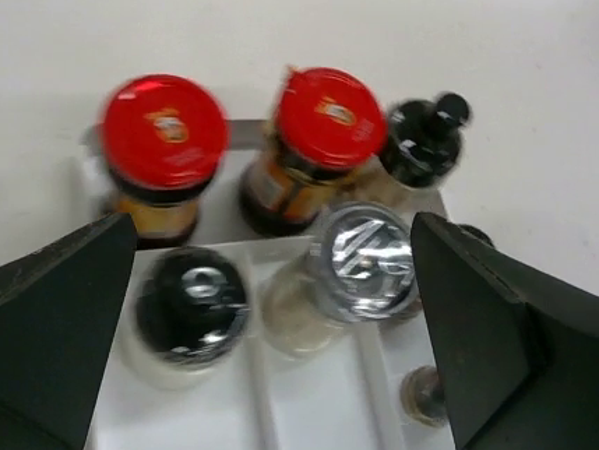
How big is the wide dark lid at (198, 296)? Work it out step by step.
Actual span ≈ 5.5 cm
Edge pixels: (165, 359), (221, 255)
Span in pixels = √((221 − 165)² + (359 − 255)²) = 118 px
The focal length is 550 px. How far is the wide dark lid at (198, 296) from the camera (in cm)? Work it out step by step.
Depth = focal length × actual span / span in pixels = 550 × 5.5 / 118 = 25.6 cm
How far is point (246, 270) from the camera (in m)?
0.373
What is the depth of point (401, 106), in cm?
36.3
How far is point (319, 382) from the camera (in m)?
0.373
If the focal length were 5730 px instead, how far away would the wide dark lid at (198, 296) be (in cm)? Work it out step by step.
Depth = focal length × actual span / span in pixels = 5730 × 5.5 / 118 = 267.1 cm
